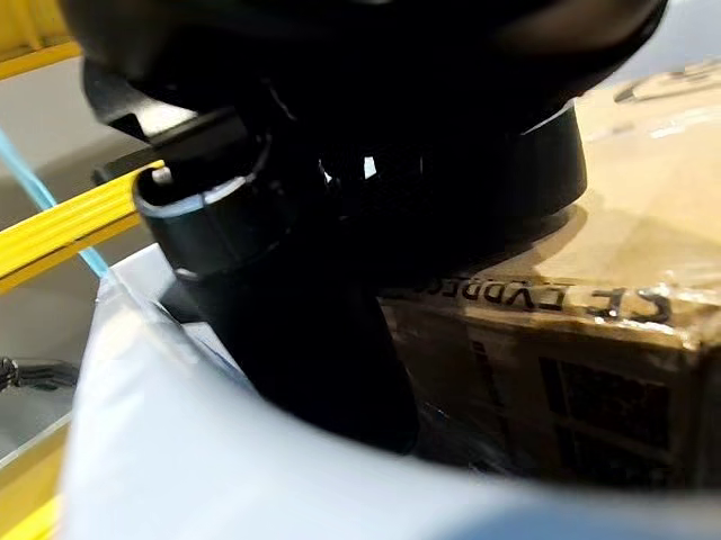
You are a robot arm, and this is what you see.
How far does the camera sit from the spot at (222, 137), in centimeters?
5.0
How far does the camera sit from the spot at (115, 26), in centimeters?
3.8
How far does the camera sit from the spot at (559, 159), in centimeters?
7.0
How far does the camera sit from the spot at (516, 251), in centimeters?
7.4
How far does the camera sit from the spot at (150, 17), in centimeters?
3.8
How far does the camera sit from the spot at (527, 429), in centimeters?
6.9
